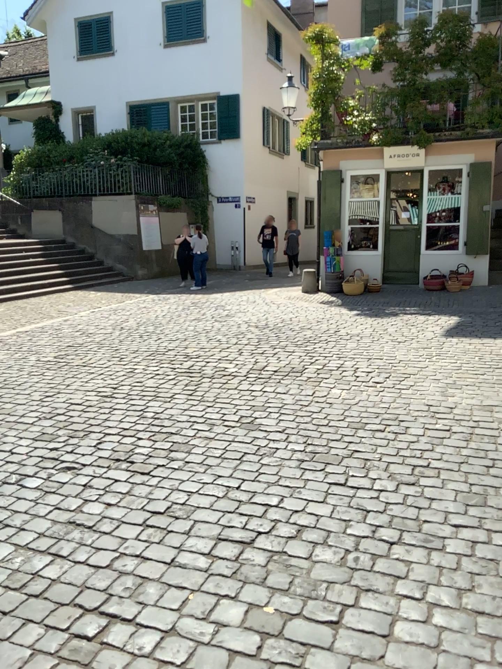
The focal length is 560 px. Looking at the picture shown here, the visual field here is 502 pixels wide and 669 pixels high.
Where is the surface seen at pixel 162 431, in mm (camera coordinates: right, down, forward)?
(-689, 756, 4254)

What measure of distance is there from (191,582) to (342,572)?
67cm

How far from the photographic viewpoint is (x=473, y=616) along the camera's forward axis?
216cm

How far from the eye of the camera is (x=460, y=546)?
260 cm

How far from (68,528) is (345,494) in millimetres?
1505

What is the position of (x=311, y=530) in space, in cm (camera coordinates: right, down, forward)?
(29, 99, 277)

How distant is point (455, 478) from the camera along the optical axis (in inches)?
128

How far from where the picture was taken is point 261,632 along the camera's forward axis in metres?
2.13

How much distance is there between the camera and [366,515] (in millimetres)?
2891

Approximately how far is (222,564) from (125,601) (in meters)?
0.45

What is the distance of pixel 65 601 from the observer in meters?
2.35

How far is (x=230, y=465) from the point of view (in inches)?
142

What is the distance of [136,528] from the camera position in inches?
114

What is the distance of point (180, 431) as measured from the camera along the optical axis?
13.9ft

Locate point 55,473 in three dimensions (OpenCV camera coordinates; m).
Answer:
(-1.27, 0.91, 3.58)

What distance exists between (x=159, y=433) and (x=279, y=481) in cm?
125
